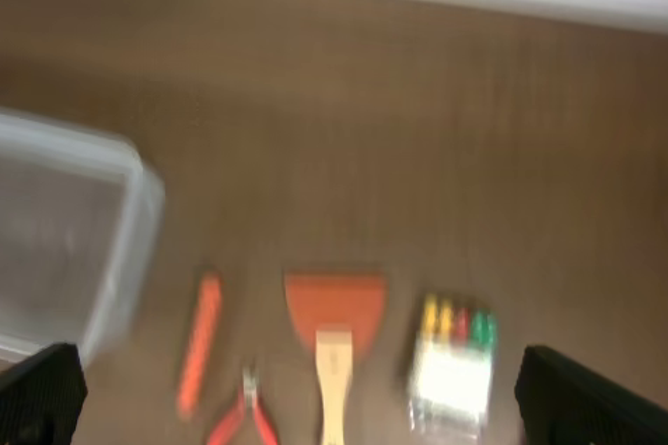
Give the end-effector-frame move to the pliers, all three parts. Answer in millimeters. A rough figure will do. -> The fingertips need to go 47 millimeters left, 281 millimeters down and 245 millimeters forward.
